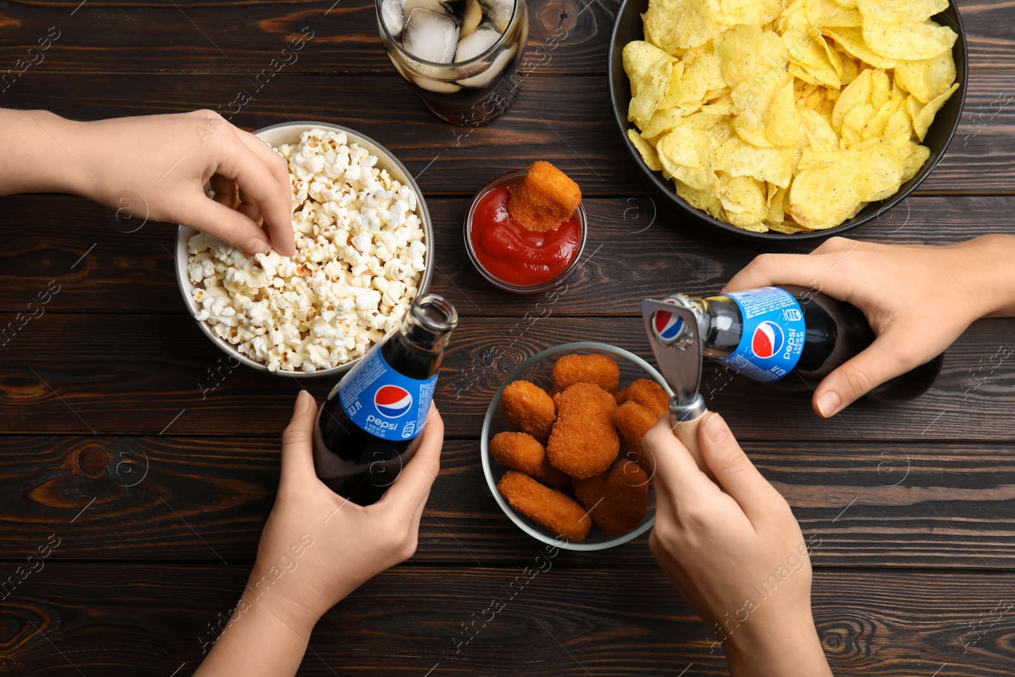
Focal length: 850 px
Question: What's the distance from my viewpoint to pixel (866, 100)? Roughly is fine. Don't use digits.
Answer: five hundred eighty-nine millimetres

Question: distance from camera to the small glass bowl of ketchup near (520, 243)? Roughly is fine. Don't use digits.
Answer: six hundred one millimetres

Question: How far does the white bowl of popcorn near (325, 266) lie from the point of view of this shot? Roughly is fine. Don't use digits.
Answer: five hundred eighty-one millimetres

Question: Find the depth of the glass bowl of chicken nuggets near (576, 446). Roughly is fine. Don't use digits.
Answer: five hundred fifty-nine millimetres

Question: What's the distance to the glass pepsi bottle near (786, 337) from the camera position? Roughly is fine. Don't use digits.
Answer: five hundred fourteen millimetres

Question: Is the gap between the camera and pixel (652, 239) smaller than 400 millimetres?
Answer: nope

